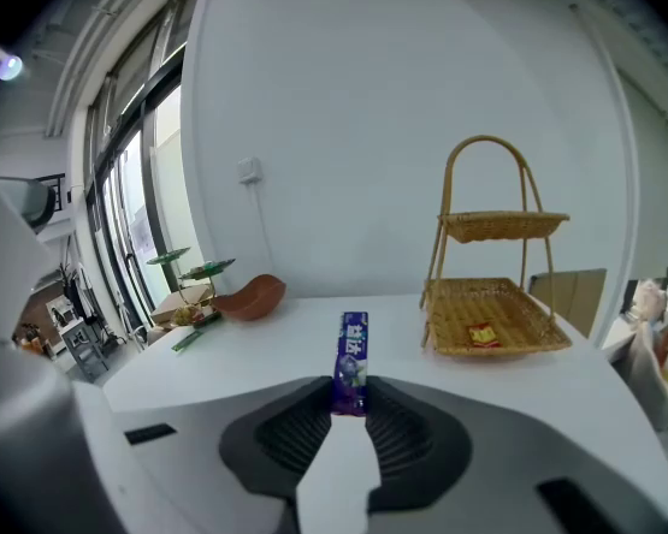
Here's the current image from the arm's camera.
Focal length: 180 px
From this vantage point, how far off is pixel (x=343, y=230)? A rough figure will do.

63 cm

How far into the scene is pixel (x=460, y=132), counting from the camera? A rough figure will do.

44 cm

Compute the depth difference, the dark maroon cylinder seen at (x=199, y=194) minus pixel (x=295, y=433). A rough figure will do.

I can't answer that: there isn't a dark maroon cylinder in the photo.

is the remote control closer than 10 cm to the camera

I can't see the remote control here.

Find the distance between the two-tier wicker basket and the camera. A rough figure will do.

28 cm

